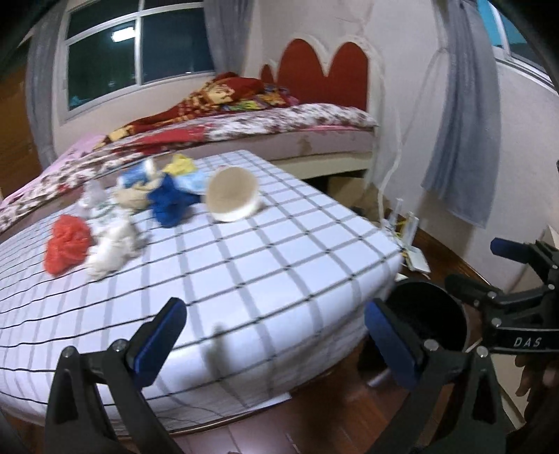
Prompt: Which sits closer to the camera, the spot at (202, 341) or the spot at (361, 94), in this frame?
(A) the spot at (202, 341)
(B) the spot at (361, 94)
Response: (A)

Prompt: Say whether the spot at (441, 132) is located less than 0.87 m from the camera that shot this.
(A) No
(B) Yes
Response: (B)

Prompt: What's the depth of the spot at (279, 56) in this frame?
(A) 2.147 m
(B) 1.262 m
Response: (B)

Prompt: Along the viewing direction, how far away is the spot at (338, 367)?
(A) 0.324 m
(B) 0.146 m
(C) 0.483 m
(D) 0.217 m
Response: (C)

